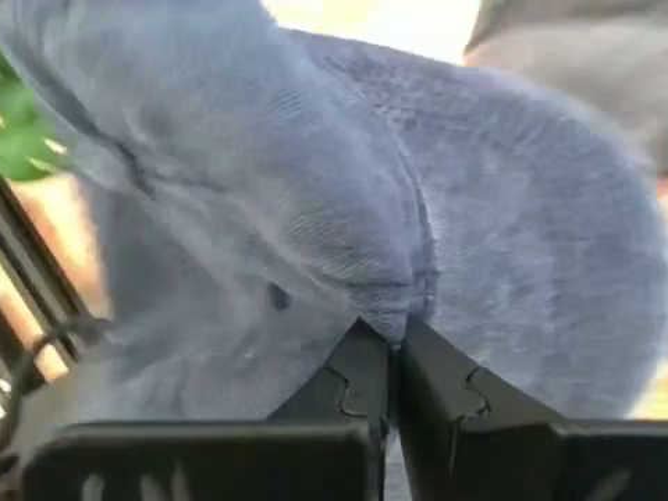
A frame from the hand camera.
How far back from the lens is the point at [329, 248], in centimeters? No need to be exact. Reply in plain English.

The point at [329, 248] sits 10 cm from the camera.

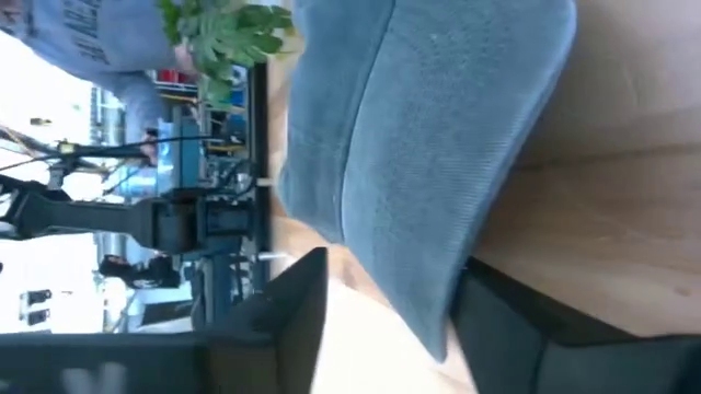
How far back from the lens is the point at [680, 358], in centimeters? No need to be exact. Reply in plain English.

The point at [680, 358] sits 4 cm from the camera.

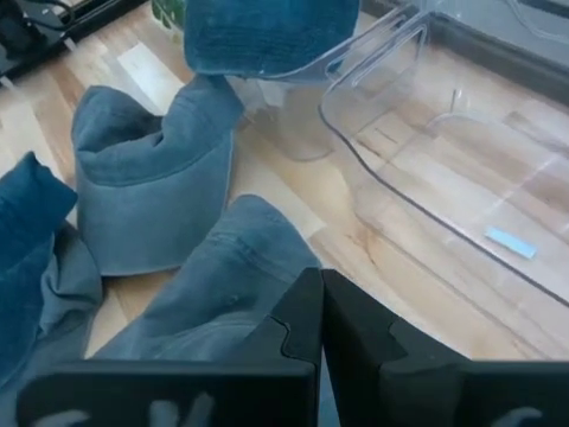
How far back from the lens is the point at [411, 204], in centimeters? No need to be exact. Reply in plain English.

The point at [411, 204] sits 32 cm from the camera.

